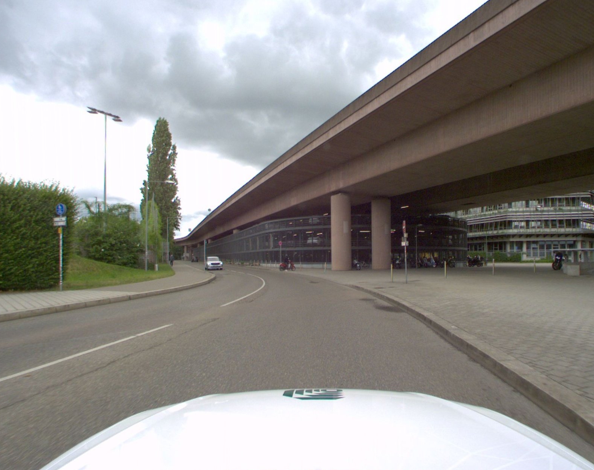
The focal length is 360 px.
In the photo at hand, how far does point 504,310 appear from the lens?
8259 millimetres

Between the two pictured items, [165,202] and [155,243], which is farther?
[165,202]

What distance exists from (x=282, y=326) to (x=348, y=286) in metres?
10.5

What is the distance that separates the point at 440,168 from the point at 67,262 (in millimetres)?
23591

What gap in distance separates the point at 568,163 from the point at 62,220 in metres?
35.5

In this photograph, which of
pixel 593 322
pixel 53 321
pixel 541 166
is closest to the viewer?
pixel 593 322

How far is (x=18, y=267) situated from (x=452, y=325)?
14421mm

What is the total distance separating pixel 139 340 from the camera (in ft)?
21.4

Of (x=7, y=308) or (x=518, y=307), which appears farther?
(x=7, y=308)

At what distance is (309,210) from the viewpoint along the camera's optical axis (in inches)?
1966

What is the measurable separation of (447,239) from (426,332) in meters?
42.6

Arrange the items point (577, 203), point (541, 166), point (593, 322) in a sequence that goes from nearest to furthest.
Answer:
point (593, 322) → point (541, 166) → point (577, 203)

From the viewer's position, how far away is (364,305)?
1074 centimetres

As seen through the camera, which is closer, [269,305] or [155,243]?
[269,305]

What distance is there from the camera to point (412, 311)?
9.03 meters

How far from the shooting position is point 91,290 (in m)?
15.0

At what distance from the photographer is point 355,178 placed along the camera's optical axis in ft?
106

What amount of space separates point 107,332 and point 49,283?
28.7 ft

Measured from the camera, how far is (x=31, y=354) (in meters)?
5.73

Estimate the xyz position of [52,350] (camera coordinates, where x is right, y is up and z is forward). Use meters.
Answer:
(-3.95, -1.84, 5.95)

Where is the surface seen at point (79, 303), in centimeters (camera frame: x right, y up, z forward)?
(-627, -197, 1067)

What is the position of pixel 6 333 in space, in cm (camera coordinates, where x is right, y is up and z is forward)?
(-571, -191, 728)

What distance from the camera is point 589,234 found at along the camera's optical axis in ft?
224
